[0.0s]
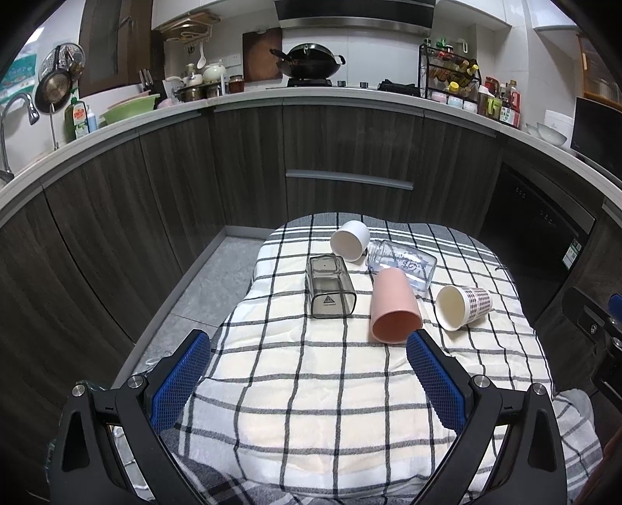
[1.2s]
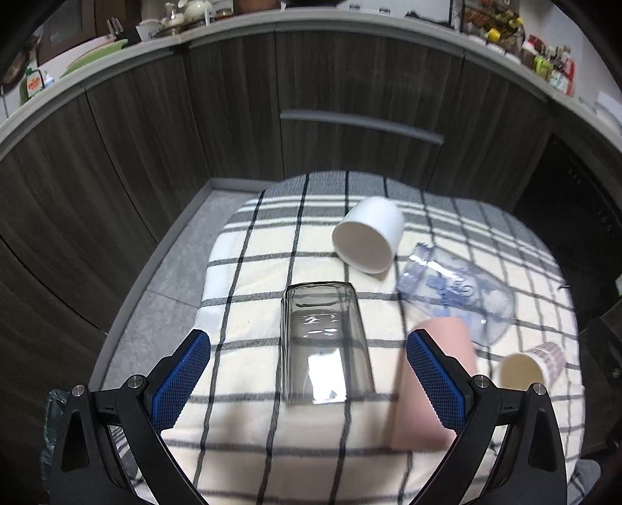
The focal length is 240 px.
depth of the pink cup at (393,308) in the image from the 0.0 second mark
29.3 cm

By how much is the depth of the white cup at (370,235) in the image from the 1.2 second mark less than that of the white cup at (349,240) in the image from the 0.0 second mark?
22.3 cm

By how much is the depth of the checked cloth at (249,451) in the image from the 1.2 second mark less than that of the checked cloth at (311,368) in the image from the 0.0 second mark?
14.8 cm

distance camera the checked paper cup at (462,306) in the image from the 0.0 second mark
30.2 cm

